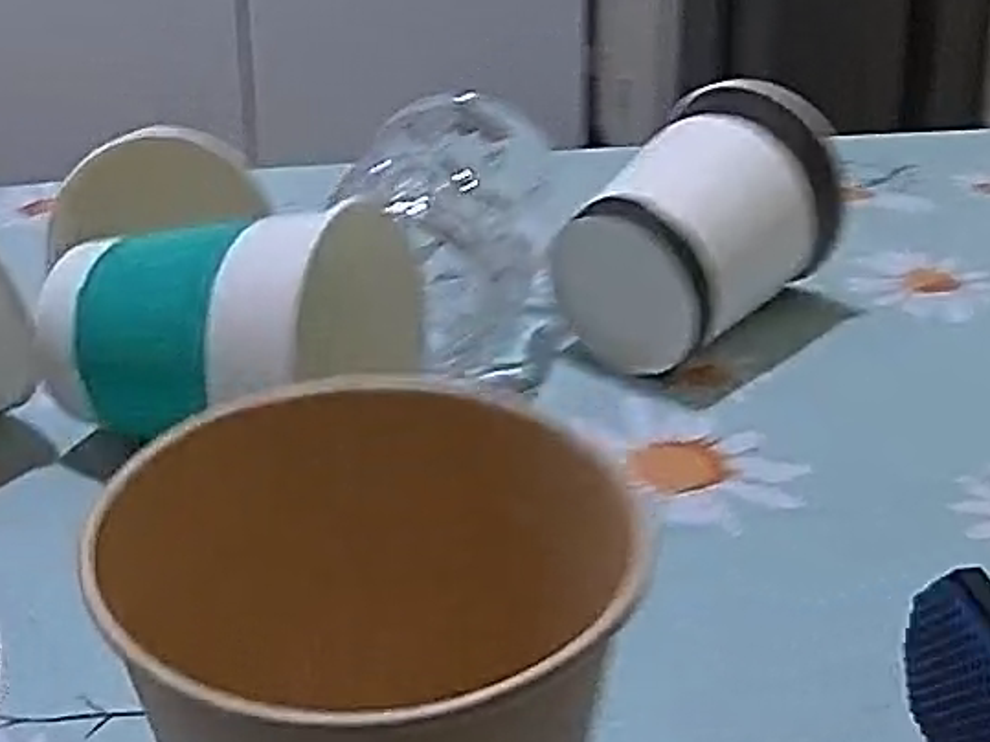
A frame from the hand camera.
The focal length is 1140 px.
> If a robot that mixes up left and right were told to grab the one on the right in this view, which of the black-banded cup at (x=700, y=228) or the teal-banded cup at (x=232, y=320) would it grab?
the teal-banded cup
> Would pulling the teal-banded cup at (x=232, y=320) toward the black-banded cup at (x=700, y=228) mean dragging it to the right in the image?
yes
